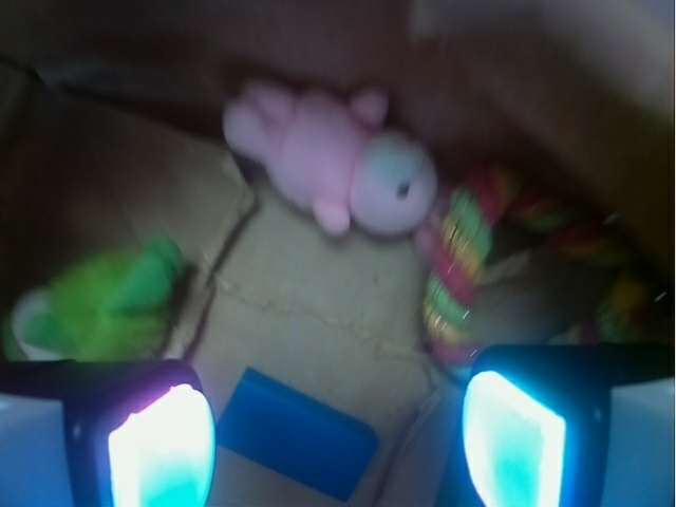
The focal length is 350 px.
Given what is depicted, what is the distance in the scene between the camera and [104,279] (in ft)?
0.375

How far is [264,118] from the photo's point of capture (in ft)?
0.383

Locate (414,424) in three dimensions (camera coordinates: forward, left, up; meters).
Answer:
(0.152, -0.042, -0.074)

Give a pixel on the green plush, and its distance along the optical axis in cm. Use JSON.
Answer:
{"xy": [101, 306], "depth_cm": 11.0}

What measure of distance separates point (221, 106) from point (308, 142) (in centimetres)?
5.2

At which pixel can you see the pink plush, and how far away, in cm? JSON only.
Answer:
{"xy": [338, 163], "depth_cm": 12.3}

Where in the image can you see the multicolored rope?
[465,264]

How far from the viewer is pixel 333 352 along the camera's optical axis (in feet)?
0.497

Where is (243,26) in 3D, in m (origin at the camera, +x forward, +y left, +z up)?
(0.106, 0.024, 0.073)

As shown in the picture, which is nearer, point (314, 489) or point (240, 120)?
point (240, 120)

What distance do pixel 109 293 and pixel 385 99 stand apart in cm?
11.5

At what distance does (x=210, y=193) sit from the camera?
0.150 meters

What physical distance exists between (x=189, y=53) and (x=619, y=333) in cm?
18.7

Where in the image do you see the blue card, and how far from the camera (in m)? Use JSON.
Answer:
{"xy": [298, 443], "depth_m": 0.140}

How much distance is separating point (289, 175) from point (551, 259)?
11.5cm

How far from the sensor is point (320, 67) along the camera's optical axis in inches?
4.69

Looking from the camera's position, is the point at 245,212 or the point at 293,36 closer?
the point at 293,36

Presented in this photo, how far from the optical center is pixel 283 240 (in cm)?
15.4

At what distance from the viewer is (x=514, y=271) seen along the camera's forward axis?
0.443ft

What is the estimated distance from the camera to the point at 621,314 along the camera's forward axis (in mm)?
117
